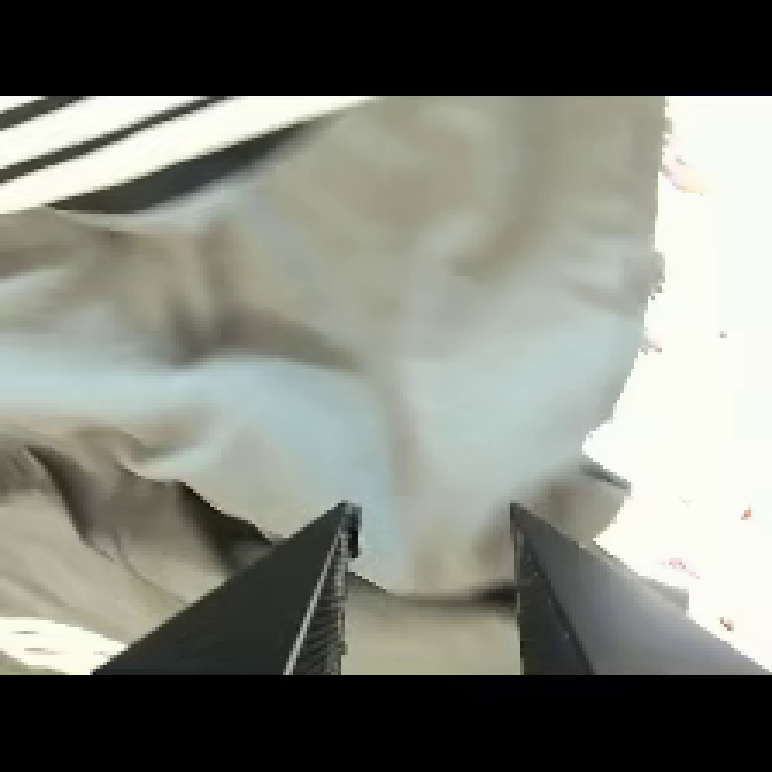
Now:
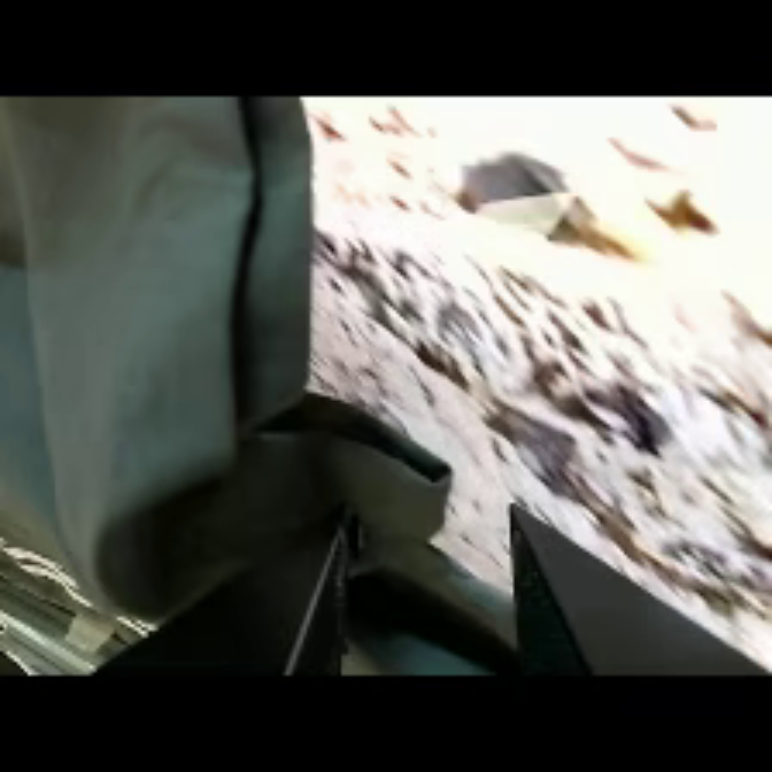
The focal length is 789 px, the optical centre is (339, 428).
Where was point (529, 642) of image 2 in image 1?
on the gripper
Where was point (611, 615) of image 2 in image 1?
on the gripper
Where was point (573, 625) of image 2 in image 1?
on the gripper
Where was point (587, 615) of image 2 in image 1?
on the gripper
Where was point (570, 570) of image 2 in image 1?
on the gripper
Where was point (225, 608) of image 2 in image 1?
on the gripper
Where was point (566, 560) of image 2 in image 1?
on the gripper
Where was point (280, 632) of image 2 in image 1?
on the gripper
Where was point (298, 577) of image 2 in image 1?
on the gripper
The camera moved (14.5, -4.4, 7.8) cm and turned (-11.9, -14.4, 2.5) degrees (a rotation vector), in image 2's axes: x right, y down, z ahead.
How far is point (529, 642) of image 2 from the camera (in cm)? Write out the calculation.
Match in image 1: it moves with the camera, so can't triangulate
Depth ≈ 14.5 cm
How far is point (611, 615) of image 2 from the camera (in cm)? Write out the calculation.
Match in image 1: it moves with the camera, so can't triangulate
Depth ≈ 11.3 cm
